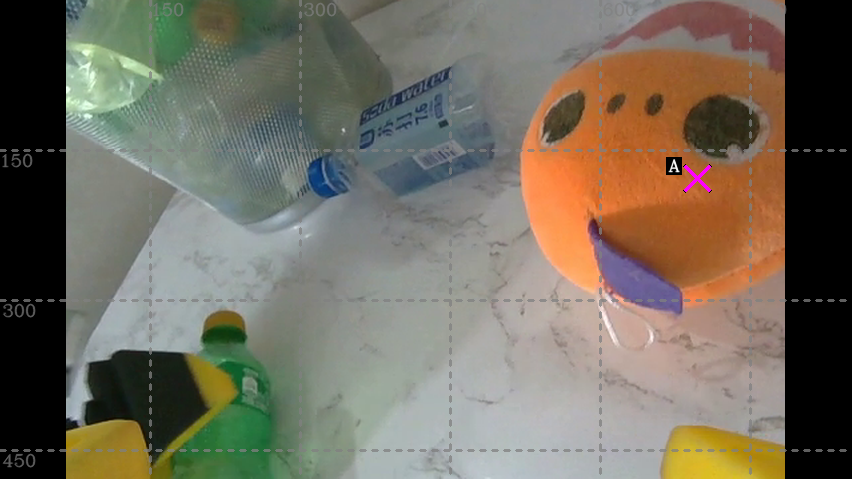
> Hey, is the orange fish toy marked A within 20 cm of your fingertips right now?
yes
